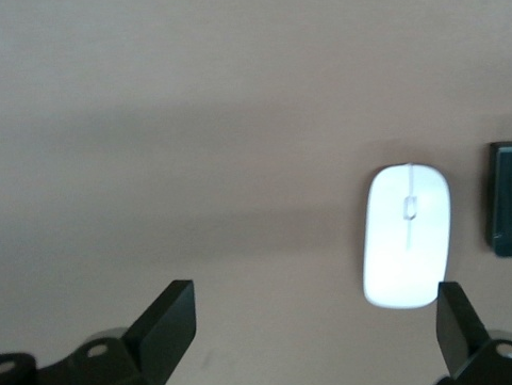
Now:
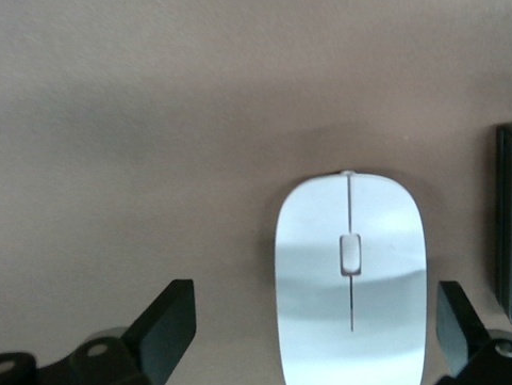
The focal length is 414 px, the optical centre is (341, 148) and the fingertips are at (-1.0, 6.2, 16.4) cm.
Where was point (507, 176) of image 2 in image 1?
[495, 171]
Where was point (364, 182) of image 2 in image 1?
[419, 169]
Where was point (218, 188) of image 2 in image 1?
[336, 167]
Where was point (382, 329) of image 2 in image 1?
[424, 251]
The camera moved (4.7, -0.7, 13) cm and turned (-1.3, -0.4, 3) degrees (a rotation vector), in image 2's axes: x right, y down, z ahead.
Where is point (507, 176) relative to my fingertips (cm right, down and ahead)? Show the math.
Same point in image 1: (495, 171)
Lens distortion: small
With the camera's turn undone = (495, 171) rotated by (1.3, 0.4, -3) degrees = (499, 153)
Disparity in y = 153 - 176 = -23 px
Pixels from centre = 153 - 148 = 5 px
Depth = (focal length × move down - pixels from centre × move ahead) / disparity = (414 × (-0.7) - 5 × 13) / (-23) = (-289.8 - 65) / (-23) = -354.8 / (-23) = 15.4 cm
Right of the camera = (x - centre x) × depth / focal length = (507 - 341) × 15.4 / 414 = 6.2 cm
Down from the camera = (y - centre y) × depth / focal length = (176 - 148) × 15.4 / 414 = 1.0 cm
From the fingertips = (right, down, depth) - fingertips = (6.2, 1.0, 15.4) - (-1.0, 6.2, 16.4) = (7.2, -5.2, -1.0) cm
Would the fingertips close on that exact spot? no
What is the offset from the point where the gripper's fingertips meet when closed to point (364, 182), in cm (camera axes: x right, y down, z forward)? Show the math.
Same point in image 1: (419, 169)
Lens distortion: small
With the camera's turn undone = (419, 169) rotated by (1.3, 0.4, -3) degrees = (423, 155)
Disparity in x = 423 - 364 = 59 px
Pixels from centre = 423 - 341 = 82 px
Depth = (focal length × move right - pixels from centre × move ahead) / disparity = (414 × 4.7 - 82 × 13) / 59 = (1945.8 - 1066) / 59 = 879.8 / 59 = 14.9 cm
Right of the camera = (x - centre x) × depth / focal length = (364 - 341) × 14.9 / 414 = 0.8 cm
Down from the camera = (y - centre y) × depth / focal length = (182 - 148) × 14.9 / 414 = 1.2 cm
From the fingertips = (right, down, depth) - fingertips = (0.8, 1.2, 14.9) - (-1.0, 6.2, 16.4) = (1.8, -5.0, -1.5) cm
Would the fingertips close on that exact spot? no
